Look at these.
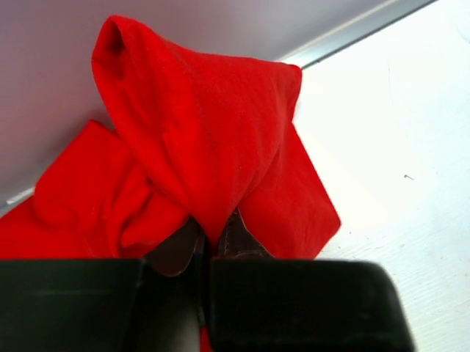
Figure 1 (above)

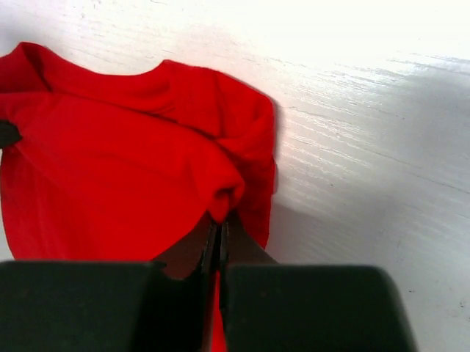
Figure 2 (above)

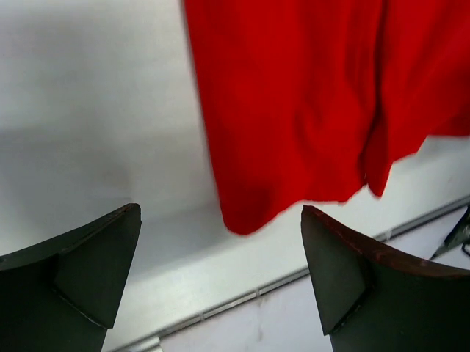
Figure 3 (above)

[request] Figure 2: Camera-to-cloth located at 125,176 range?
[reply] Maybe 18.7 centimetres.
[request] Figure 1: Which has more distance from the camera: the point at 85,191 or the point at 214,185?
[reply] Looks like the point at 85,191.
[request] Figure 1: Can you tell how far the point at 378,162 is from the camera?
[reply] It's about 32.6 centimetres away.
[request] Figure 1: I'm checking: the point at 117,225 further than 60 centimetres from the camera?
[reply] No.
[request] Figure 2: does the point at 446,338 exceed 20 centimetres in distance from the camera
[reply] No.
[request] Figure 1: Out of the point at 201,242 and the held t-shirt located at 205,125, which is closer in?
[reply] It looks like the point at 201,242 is nearer.
